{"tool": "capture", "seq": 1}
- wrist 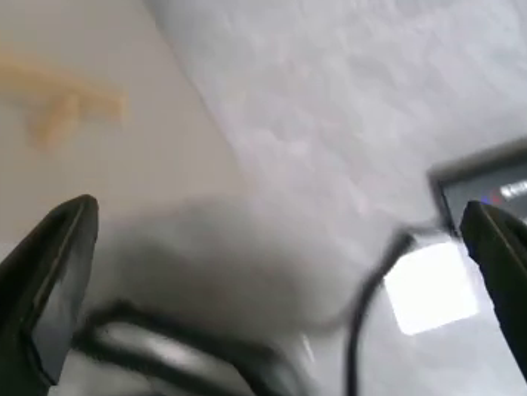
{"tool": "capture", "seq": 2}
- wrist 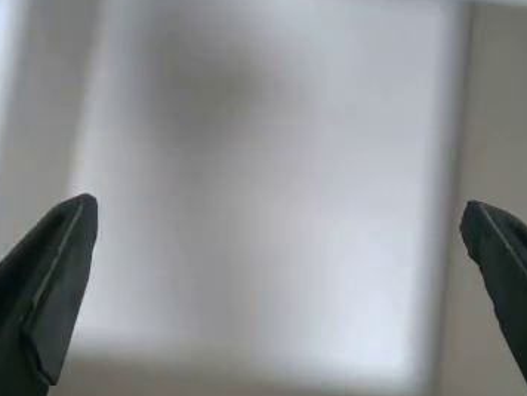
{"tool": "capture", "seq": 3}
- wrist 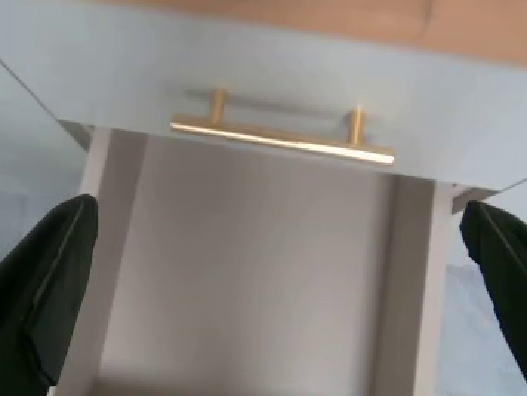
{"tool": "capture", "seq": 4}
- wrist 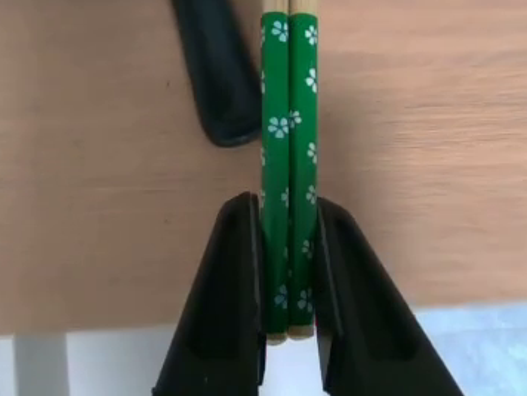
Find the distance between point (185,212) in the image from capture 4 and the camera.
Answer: 14.4 cm or so.
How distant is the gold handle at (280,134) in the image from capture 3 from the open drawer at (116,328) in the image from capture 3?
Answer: About 34.7 cm.
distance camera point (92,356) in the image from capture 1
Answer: Its depth is about 54.1 cm.
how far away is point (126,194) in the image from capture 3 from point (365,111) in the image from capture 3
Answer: It comes to 31.9 cm.
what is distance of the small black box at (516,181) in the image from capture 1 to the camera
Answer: It's about 65.9 cm away.
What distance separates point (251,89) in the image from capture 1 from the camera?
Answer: I'd say 73.5 cm.
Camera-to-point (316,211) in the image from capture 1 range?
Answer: It's roughly 74.0 cm from the lens.
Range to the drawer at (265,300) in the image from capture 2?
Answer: 38.5 cm, roughly.
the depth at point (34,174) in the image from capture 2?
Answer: I'd say 30.6 cm.
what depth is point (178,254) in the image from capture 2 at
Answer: 38.5 cm.
